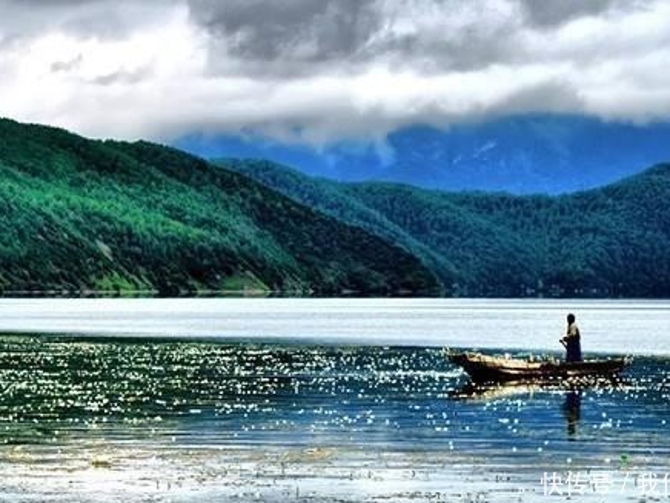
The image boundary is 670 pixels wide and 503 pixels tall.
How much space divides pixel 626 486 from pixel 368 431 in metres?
18.1

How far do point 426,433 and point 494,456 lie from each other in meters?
8.15

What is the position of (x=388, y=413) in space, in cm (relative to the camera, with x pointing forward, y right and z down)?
(6922, 244, 742)

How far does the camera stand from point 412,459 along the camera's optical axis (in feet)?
168

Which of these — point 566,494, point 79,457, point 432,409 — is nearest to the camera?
point 566,494

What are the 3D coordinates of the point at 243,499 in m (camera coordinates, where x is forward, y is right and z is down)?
(41.95, -2.54, 6.89)

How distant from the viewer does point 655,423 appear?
64871mm

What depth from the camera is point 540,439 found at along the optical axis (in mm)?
57893

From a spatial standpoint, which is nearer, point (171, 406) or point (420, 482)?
point (420, 482)

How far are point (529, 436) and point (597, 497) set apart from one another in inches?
658

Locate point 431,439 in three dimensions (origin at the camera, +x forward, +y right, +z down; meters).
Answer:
(57.86, 3.69, 7.21)

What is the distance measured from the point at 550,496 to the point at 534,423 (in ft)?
71.5

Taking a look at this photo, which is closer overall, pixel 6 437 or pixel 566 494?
pixel 566 494

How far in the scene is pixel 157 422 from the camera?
63.6 m

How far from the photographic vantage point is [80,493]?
42.8 meters

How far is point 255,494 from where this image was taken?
42.8m

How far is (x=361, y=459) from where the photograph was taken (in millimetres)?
51148

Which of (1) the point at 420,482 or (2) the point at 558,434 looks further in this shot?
(2) the point at 558,434

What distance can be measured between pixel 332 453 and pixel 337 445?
8.52 feet

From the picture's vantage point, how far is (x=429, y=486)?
44371 mm

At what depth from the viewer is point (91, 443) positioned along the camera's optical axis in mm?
55258

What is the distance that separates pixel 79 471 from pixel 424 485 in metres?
11.0

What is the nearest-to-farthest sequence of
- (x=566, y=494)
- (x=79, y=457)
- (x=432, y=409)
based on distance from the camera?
(x=566, y=494)
(x=79, y=457)
(x=432, y=409)
